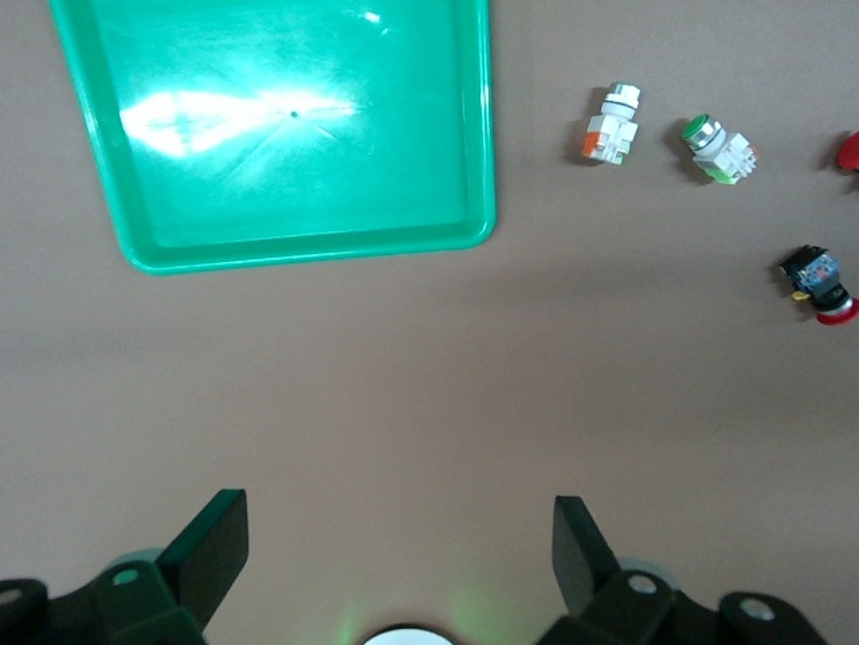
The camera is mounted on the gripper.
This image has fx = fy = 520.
the green tray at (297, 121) left/right from fingers = 11.0 cm to the left
lateral and vertical fingertip move to the white buttons = 15.9 cm to the right, 20.5 cm up
Fingers up or down in cam image for the green tray = up
the green tray depth along approach from the gripper tips = 30.8 cm
